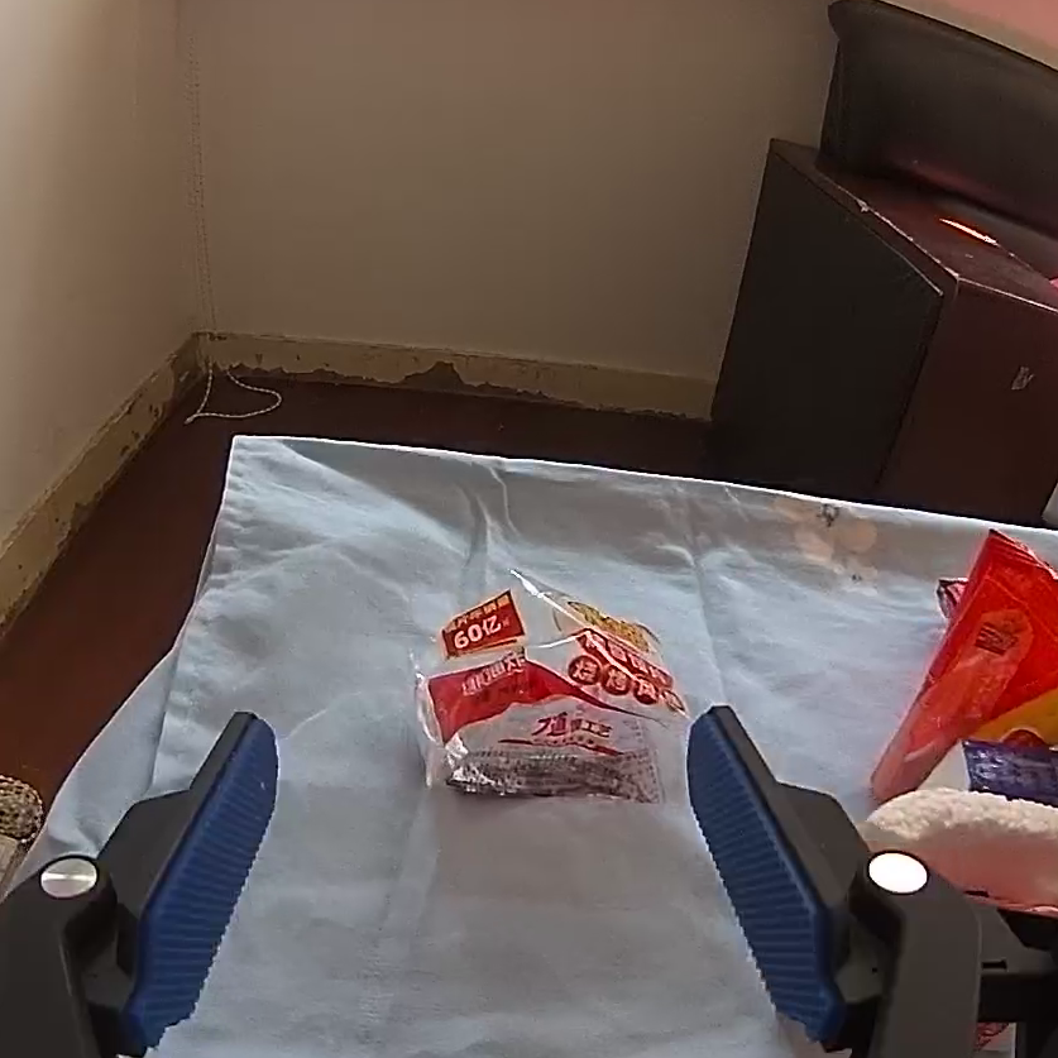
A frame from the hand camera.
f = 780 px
> Is the breadth of the red-and-white snack packet located at <539, 692> smaller than 200 mm? True or false?
True
> Compare the depth of the red-and-white snack packet located at <539, 692> and the light blue cloth located at <482, 1051>; which is closer to the camera? Reply in plain English.
The light blue cloth is closest.
> How long would a straight line from the red packet located at <1001, 651> to the light blue cloth located at <482, 1051> be? Reply in plain English.
My estimate is 188 mm.
